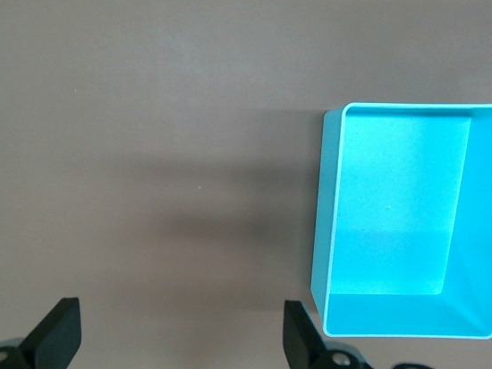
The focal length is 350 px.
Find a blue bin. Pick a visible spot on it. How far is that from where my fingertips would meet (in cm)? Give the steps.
Where the fingertips would meet: at (185, 309), depth ≈ 16.4 cm
Blue bin: at (403, 253), depth ≈ 56.0 cm
Forward = object depth - fingertip depth = 56.0 - 16.4 = 39.6 cm
Right of the fingertips ≈ 33.0 cm
Down from the fingertips ≈ 5.4 cm
Total distance = sqrt(forward^2 + right^2 + down^2) = sqrt(39.6^2 + 33.0^2 + 5.4^2) = 51.8 cm
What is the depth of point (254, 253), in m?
0.57
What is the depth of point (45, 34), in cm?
50.4
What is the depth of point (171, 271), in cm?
57.5
